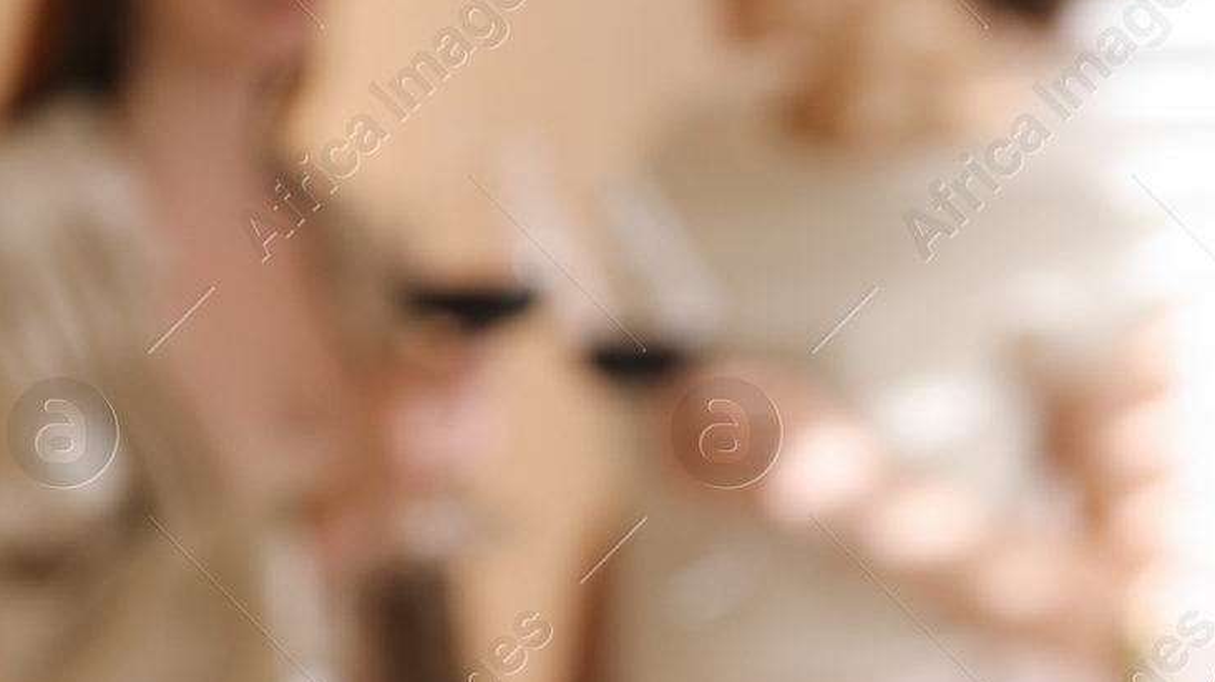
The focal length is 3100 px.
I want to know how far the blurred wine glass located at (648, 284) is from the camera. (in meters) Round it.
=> 1.4
